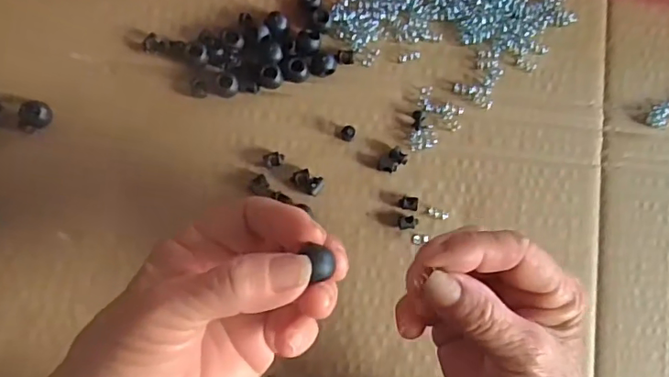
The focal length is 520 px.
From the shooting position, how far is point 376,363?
31.8cm

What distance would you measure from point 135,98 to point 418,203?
186mm

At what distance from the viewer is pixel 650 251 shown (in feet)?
1.066

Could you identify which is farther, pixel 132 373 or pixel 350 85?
pixel 350 85

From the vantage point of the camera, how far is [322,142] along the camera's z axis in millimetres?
339

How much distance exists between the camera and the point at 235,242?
9.27 inches

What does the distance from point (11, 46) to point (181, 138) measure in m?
0.111

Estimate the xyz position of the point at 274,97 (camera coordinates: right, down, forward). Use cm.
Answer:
(-3.6, -5.6, 34.2)

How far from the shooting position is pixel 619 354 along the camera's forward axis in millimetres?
315

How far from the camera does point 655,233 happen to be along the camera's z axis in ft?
1.076

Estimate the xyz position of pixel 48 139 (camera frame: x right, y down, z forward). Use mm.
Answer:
(-167, -28, 340)

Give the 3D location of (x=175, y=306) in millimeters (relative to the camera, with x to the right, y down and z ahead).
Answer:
(-55, 43, 193)

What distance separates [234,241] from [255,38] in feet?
0.502

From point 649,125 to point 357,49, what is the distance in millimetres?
205

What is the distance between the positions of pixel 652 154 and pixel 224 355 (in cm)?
30.1

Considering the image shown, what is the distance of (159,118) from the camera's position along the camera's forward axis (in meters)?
0.344

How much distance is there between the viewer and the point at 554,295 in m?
0.223

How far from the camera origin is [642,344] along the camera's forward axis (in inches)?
12.43

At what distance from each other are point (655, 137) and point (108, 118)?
1.168 ft

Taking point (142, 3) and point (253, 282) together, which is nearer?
point (253, 282)
